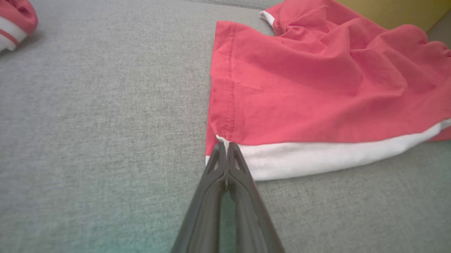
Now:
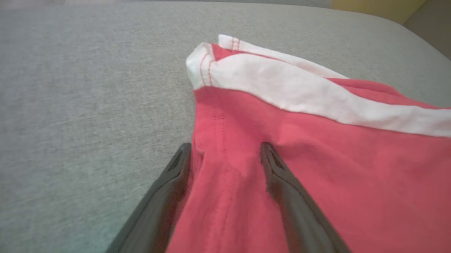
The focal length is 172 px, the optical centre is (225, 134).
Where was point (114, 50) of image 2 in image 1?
[180, 12]
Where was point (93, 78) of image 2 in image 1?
[167, 20]
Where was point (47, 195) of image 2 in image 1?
[138, 55]
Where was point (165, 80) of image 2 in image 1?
[210, 28]
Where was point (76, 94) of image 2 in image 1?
[157, 24]
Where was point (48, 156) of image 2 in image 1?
[140, 43]
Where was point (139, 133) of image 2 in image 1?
[192, 44]
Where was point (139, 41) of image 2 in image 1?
[196, 11]
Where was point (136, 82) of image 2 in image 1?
[192, 26]
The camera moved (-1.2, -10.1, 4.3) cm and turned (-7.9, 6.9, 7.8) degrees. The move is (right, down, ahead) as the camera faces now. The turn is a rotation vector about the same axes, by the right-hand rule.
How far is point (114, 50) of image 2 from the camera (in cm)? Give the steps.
In image 1: (180, 12)
Lens distortion: small
Corrected for the turn = (180, 12) rotated by (7.9, -6.9, -7.8) degrees = (129, -25)
Parallax in y = -25 - 50 = -75 px
Pixels from centre = -25 - 134 = -159 px
Depth = (focal length · move down - pixels from centre · move ahead) / parallax = (172 · (-10.1) - (-159) · 4.3) / (-75) = (-1737.2 - (-683.7)) / (-75) = -1053.5 / (-75) = 14.0 cm
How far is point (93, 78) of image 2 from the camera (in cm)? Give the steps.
In image 1: (167, 20)
Lens distortion: small
Corrected for the turn = (167, 20) rotated by (7.9, -6.9, -7.8) degrees = (115, -14)
Parallax in y = -14 - 78 = -92 px
Pixels from centre = -14 - 134 = -148 px
Depth = (focal length · move down - pixels from centre · move ahead) / parallax = (172 · (-10.1) - (-148) · 4.3) / (-92) = (-1737.2 - (-636.4)) / (-92) = -1100.8 / (-92) = 12.0 cm
